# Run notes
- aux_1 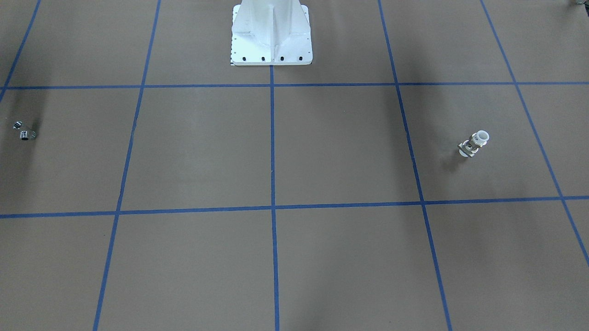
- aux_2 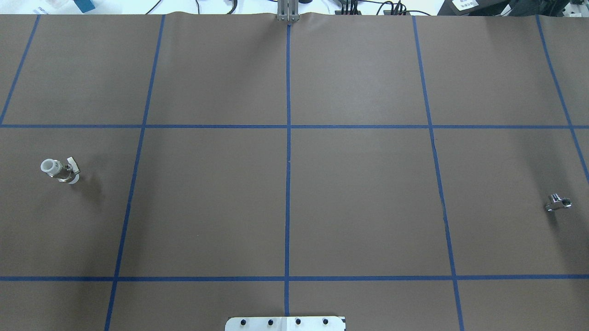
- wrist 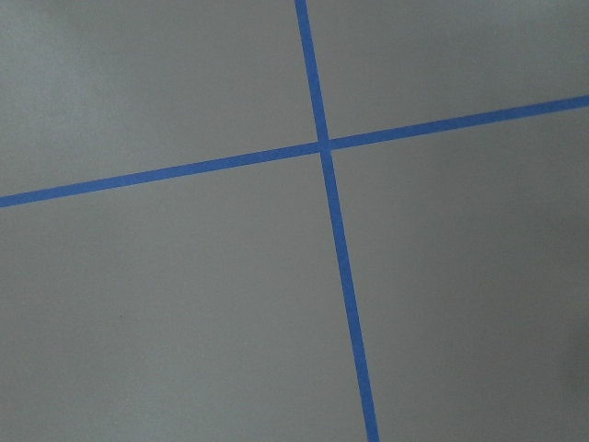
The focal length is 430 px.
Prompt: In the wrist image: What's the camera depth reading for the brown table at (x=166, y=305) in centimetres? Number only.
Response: 39.5

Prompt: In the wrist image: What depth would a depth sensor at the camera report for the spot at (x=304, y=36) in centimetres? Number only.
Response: 39.9

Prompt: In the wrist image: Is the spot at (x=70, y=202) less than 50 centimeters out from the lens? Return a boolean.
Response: true

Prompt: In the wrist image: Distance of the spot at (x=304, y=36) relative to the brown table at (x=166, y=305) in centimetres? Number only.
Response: 28.1

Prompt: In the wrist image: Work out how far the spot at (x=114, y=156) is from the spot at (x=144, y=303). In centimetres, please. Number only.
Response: 14.3

